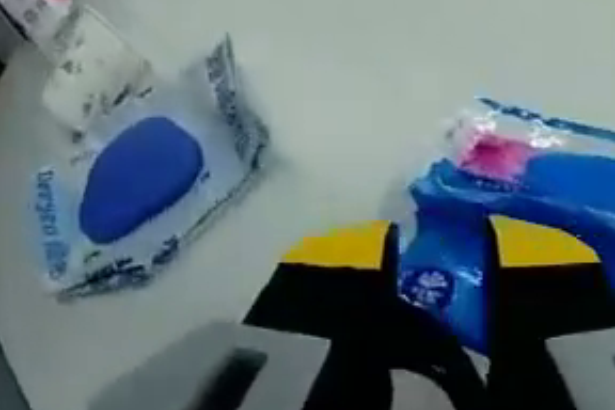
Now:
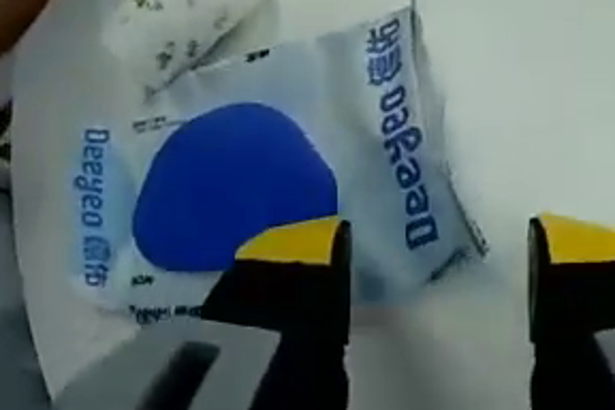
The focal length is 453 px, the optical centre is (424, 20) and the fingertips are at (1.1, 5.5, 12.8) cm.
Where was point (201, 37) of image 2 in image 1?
[108, 91]
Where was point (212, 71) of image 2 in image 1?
[118, 110]
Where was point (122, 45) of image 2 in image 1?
[58, 102]
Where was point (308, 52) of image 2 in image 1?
[175, 82]
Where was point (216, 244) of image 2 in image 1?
[134, 211]
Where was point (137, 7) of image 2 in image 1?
[66, 74]
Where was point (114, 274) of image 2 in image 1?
[70, 263]
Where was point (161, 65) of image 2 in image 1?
[85, 113]
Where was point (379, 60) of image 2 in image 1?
[214, 71]
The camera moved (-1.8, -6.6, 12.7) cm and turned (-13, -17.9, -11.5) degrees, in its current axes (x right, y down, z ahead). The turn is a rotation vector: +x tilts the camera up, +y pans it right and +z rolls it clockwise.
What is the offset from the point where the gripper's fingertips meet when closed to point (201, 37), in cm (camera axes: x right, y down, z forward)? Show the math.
Same point in image 1: (108, 91)
Lens distortion: noticeable, but triangulation still works here
Corrected for the turn = (108, 91) rotated by (13, 17.9, 11.5) degrees = (287, -58)
Disparity in y = -58 - 37 = -95 px
Pixels from centre = -58 - 20 = -78 px
Depth = (focal length × move down - pixels from centre × move ahead) / disparity = (453 × (-6.6) - (-78) × 12.7) / (-95) = (-2989.8 - (-990.6)) / (-95) = -1999.2 / (-95) = 21.0 cm
Right of the camera ≈ -11.3 cm
Down from the camera ≈ 0.9 cm
From the fingertips = (right, down, depth) - fingertips = (-11.3, 0.9, 21.0) - (1.1, 5.5, 12.8) = (-12.4, -4.6, 8.2) cm
If I closed now, would that point be between the fingertips? no
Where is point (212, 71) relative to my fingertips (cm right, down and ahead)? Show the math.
Same point in image 1: (118, 110)
Lens distortion: noticeable, but triangulation still works here
Corrected for the turn = (118, 110) rotated by (13, 17.9, 11.5) degrees = (293, -40)
Disparity in y = -40 - 71 = -111 px
Pixels from centre = -40 - 20 = -60 px
Depth = (focal length × move down - pixels from centre × move ahead) / disparity = (453 × (-6.6) - (-60) × 12.7) / (-111) = (-2989.8 - (-762)) / (-111) = -2227.8 / (-111) = 20.1 cm
Right of the camera ≈ -10.3 cm
Down from the camera ≈ 2.5 cm
From the fingertips = (right, down, depth) - fingertips = (-10.3, 2.5, 20.1) - (1.1, 5.5, 12.8) = (-11.4, -3.0, 7.3) cm
If I closed now, would that point be between the fingertips? no
